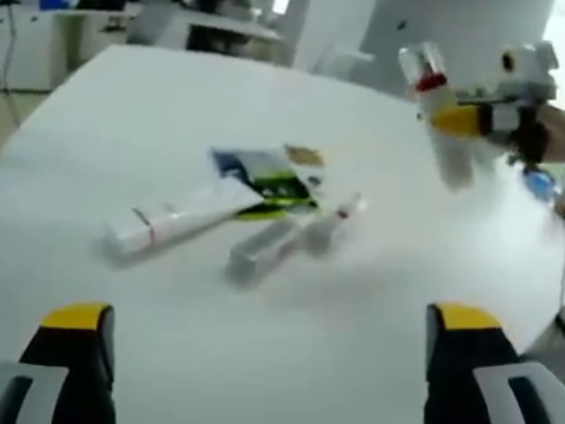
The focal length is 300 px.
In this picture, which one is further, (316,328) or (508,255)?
(508,255)

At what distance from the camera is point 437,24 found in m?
2.412

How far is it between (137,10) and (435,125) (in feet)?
8.297

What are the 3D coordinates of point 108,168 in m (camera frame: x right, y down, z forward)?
(-0.228, -0.051, 0.340)

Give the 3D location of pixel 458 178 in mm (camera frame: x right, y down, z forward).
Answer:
(192, -31, 284)

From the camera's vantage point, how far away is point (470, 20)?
203.6 centimetres

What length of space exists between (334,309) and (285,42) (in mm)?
3066

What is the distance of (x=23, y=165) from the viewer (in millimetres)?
283

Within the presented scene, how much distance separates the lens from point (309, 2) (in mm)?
2301

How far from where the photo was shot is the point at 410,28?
274.5cm

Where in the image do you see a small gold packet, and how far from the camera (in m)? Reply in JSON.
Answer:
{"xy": [301, 156], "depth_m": 0.510}

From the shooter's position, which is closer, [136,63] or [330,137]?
[330,137]

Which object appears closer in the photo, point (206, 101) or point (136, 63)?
point (206, 101)

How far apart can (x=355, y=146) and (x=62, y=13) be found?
244.9 centimetres

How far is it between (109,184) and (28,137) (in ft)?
0.642

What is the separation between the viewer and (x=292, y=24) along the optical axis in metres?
2.595

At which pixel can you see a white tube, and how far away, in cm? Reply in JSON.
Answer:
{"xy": [176, 220], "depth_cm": 28.0}

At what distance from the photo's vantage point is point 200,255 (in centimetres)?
28.7

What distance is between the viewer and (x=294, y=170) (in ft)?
1.526

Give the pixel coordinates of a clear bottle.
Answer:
(276, 242)

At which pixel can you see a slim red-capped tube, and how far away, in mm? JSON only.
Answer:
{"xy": [336, 214], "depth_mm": 356}
